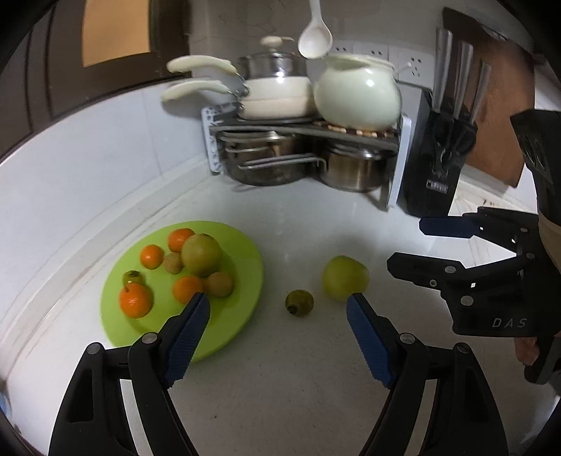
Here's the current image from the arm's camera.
farther item, the small dark green fruit seen at <299, 302> vs the metal rack seen at <302, 130>: the metal rack
camera range to the green apple seen at <344, 278>: 19.9 centimetres
range to the cream pot seen at <358, 93>: 24.7 centimetres
viewer distance to the black knife block seen at <435, 168>: 27.4 centimetres
the lime green plate seen at <245, 274> camera range: 23.9 centimetres
relative depth the point at <145, 205> wrt the point at <271, 334>: 15.3 centimetres
